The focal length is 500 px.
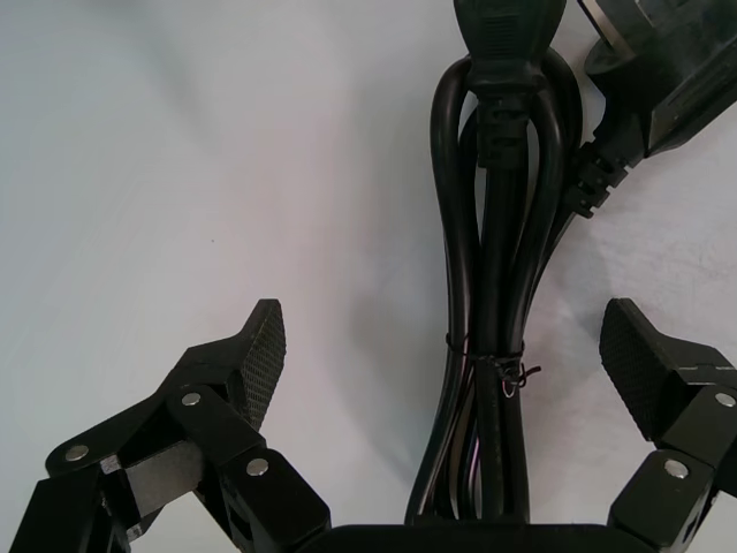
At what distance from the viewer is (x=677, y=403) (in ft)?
0.354

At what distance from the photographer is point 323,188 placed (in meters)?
0.183

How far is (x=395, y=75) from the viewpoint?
162mm

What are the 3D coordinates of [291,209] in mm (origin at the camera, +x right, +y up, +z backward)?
(-28, 25, -191)

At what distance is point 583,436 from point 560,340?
3.5 cm

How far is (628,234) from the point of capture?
14.3cm

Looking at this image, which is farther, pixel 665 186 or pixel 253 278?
pixel 253 278

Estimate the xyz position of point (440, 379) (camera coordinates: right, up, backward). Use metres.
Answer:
(0.027, -0.038, -0.182)

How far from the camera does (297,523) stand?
0.075m

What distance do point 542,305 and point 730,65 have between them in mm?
81

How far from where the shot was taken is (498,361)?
0.455 feet

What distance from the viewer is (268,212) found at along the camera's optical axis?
19.5cm

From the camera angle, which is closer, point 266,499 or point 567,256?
point 266,499

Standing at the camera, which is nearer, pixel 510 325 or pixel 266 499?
pixel 266 499

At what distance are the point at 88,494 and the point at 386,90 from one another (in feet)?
0.444

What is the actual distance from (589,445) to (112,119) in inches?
8.69

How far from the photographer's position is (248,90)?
18.5 cm
